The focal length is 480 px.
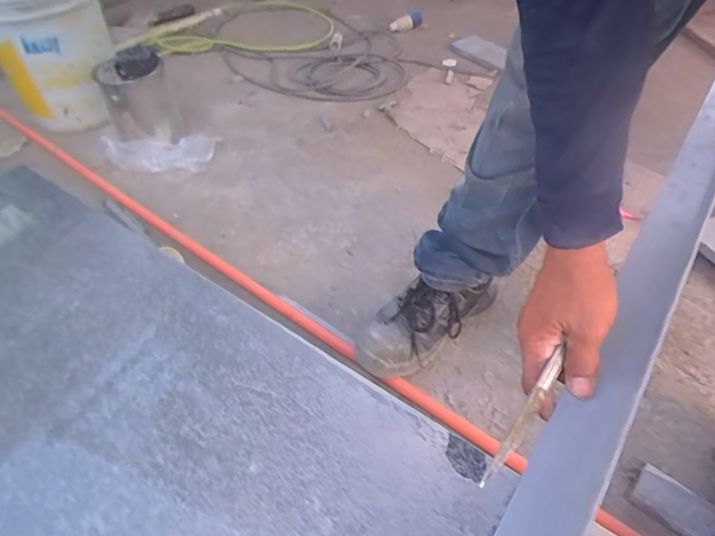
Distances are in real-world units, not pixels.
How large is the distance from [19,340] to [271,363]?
281 mm

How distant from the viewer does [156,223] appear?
102.2 cm

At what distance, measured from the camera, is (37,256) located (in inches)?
21.96

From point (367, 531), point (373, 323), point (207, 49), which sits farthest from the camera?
point (207, 49)

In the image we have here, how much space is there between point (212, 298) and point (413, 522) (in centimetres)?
30.1

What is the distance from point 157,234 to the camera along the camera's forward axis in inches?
38.86

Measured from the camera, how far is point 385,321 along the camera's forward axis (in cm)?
73.8

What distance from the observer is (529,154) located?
56.5cm

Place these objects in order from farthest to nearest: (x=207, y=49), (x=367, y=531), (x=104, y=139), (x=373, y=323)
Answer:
(x=207, y=49)
(x=104, y=139)
(x=373, y=323)
(x=367, y=531)

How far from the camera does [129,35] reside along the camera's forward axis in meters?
1.56

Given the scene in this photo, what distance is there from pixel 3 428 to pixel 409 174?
34.99 inches

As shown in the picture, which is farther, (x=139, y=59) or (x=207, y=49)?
(x=207, y=49)

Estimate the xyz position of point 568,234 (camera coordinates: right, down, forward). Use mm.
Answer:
(172, -28, 387)

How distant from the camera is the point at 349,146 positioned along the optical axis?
1.20 metres

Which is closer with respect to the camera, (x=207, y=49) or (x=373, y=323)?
(x=373, y=323)

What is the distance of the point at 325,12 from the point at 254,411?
1.77 meters

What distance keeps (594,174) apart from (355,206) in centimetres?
70.8

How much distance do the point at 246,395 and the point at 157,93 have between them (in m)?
0.95

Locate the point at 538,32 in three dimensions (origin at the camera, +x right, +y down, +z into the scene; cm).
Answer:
(13.1, -17.1, 34.6)

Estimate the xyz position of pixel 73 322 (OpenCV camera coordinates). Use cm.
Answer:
(-30.9, 5.9, 51.9)

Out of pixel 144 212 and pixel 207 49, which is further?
pixel 207 49

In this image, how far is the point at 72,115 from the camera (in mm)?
1214

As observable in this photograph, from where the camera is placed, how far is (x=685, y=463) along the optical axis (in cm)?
65.0
